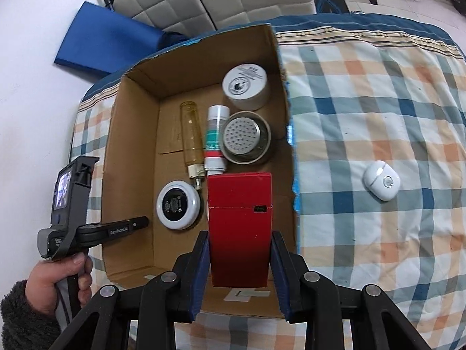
> What's the actual width across the red rectangular box near (239,221)? No need to be exact. Reply in plain English.
Maybe 3 centimeters.
> Work out whether the blue mat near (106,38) or the open cardboard box near (133,143) is the more distant one. Reply in plain English.
Probably the blue mat.
> whats closer to the camera the white-green spray bottle or the small white rounded case
Reply in plain English.
That's the small white rounded case.
> How far from the round white compact near (177,206) is the metal strainer cup near (246,138)? No need to be exact. Reply in plain English.
It's about 14 centimeters.
> what depth is the round white compact at
No need to be exact. Reply in plain English.
Close to 30 centimeters.
